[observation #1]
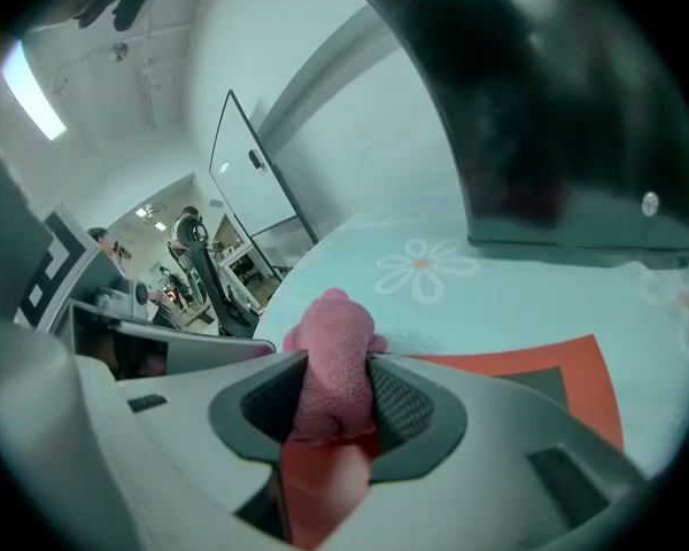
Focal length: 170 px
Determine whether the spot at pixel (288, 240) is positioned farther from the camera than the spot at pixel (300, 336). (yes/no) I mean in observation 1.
yes
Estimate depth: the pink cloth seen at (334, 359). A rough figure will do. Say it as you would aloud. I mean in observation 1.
four inches
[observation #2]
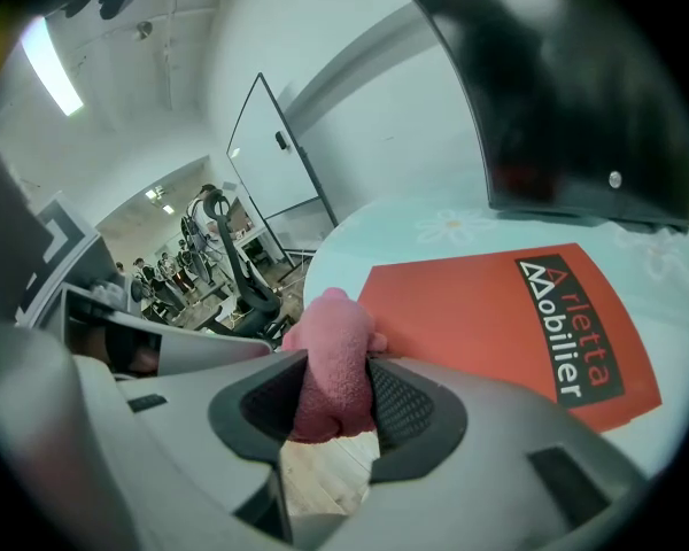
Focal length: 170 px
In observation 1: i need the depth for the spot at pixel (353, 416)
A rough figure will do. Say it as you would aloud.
three inches
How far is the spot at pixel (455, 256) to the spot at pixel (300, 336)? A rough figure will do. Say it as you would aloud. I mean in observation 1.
nine inches
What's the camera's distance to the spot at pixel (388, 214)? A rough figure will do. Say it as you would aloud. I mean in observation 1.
twenty inches
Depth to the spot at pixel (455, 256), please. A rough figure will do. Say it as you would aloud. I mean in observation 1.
nine inches
